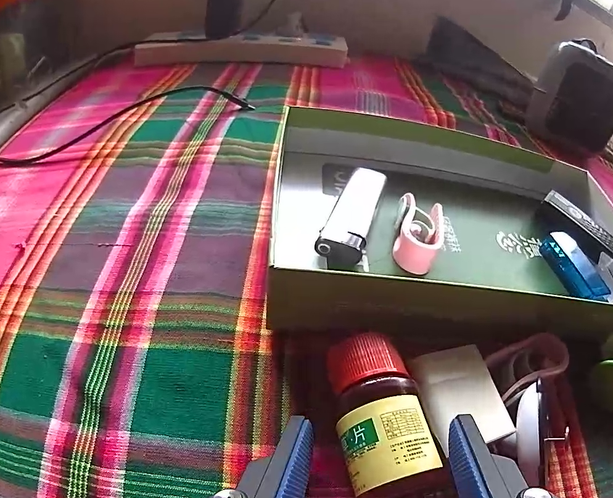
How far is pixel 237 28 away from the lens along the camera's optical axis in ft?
1.358

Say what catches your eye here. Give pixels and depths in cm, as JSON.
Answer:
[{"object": "blue USB stick", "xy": [575, 266], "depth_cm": 18.7}, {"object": "pink clip", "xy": [419, 239], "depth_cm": 18.7}, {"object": "white lighter", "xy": [349, 220], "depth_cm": 19.1}, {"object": "plaid cloth", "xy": [102, 279], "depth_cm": 16.8}, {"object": "brown medicine bottle", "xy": [385, 424], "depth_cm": 10.0}, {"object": "green box", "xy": [441, 313], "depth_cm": 14.2}]

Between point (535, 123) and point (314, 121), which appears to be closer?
point (314, 121)

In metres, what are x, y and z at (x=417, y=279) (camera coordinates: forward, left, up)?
(0.130, -0.039, -0.010)

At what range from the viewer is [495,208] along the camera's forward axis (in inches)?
9.43

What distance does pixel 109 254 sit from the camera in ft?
0.592

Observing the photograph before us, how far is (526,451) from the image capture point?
0.099m

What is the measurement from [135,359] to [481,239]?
0.644 feet

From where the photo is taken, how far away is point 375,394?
10.9 cm

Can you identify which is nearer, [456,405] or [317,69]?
[456,405]

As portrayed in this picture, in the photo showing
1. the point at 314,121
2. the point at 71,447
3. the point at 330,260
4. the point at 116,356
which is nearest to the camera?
the point at 71,447

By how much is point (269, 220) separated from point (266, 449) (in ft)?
0.391

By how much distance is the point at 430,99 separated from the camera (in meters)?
0.391

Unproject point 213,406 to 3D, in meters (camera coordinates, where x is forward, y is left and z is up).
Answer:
(0.130, 0.036, -0.056)

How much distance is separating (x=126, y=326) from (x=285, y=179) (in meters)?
0.125

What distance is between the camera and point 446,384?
0.403 feet

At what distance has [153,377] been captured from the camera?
0.136 m

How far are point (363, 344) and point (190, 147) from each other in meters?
0.195
